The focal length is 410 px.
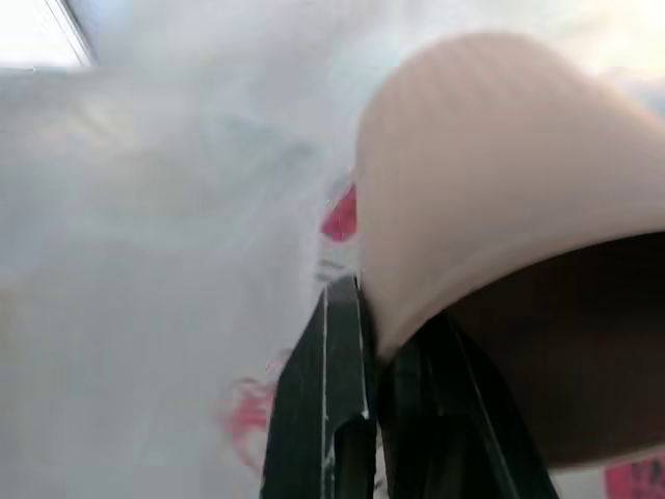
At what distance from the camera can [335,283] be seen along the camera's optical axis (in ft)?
0.270

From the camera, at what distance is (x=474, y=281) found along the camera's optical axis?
0.061m

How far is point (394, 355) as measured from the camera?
0.067m

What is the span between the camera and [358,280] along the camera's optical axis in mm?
86

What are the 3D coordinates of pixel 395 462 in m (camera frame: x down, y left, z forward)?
(0.033, -0.011, 0.063)

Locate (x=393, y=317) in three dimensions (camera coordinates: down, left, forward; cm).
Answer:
(1.1, -1.1, 6.7)

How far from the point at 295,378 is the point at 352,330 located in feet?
0.040

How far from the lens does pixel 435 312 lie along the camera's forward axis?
6.3 cm

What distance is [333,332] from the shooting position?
0.220 ft

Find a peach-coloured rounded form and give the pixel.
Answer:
(499, 187)

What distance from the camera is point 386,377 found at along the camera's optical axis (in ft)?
0.215

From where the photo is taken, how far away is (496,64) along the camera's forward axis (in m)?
0.093
